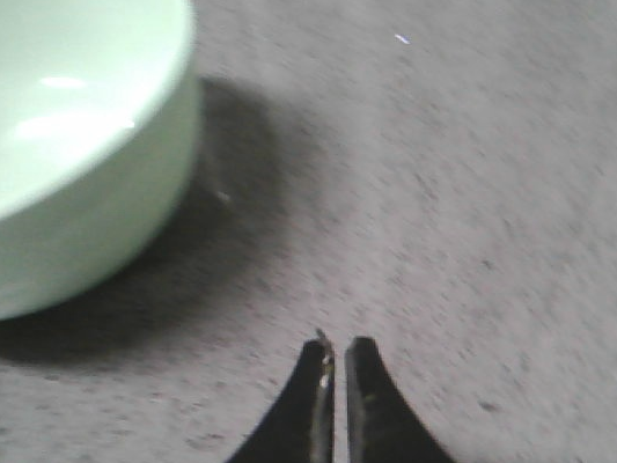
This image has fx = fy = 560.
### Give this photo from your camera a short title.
Pale green bowl on speckled surface

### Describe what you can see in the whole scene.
A smooth, pale green, rounded vessel like a bowl is partly in view at the upper left, resting on a speckled grey surface and casting a soft shadow. The dark tips of my gripper show at the bottom edge, and the rest of the surface is clear.

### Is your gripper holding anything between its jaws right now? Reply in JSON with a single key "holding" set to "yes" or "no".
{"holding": "no"}

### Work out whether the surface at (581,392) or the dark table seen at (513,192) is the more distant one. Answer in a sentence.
The dark table seen at (513,192) is the more distant one.

